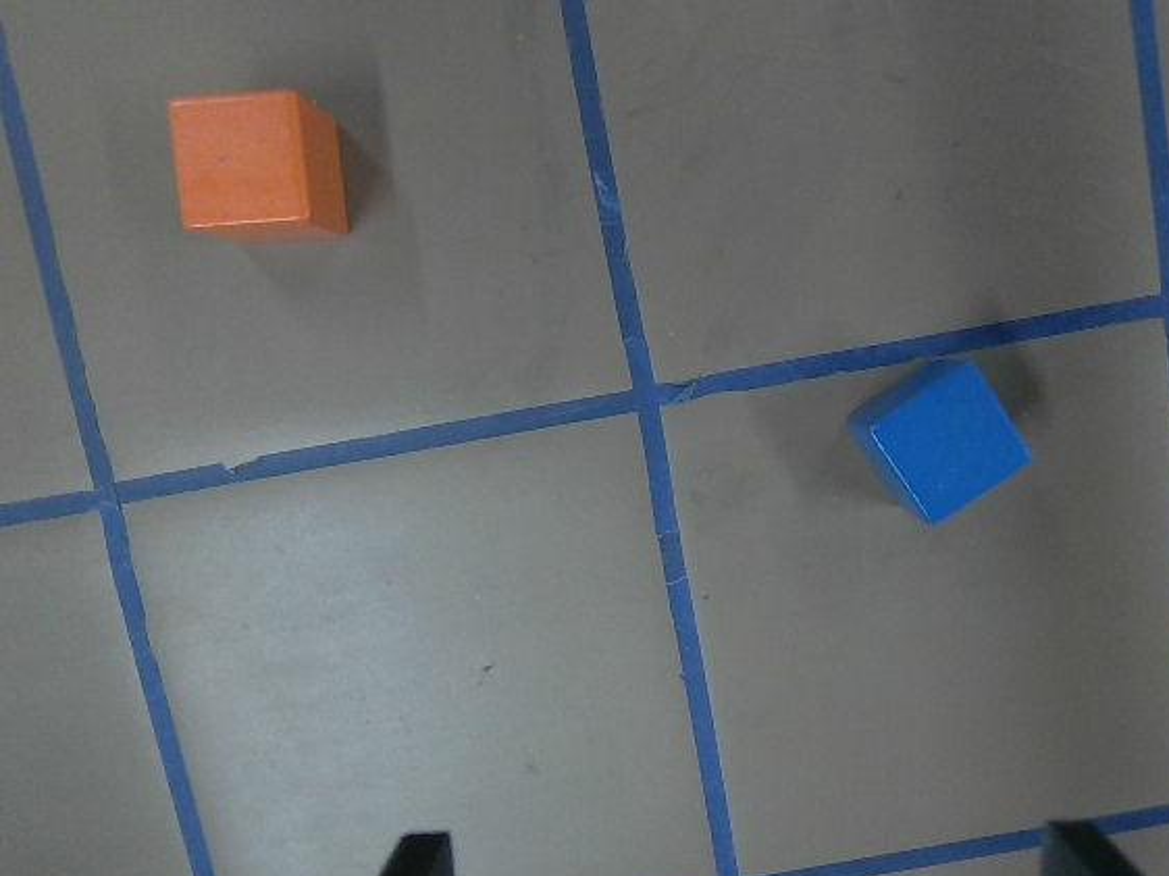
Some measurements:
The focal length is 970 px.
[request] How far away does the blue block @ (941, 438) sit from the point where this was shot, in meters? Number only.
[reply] 0.383
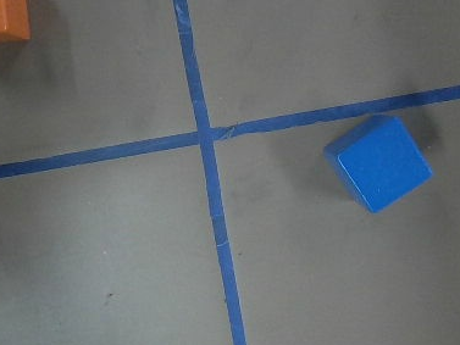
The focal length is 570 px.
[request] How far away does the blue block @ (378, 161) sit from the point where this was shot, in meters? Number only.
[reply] 0.380
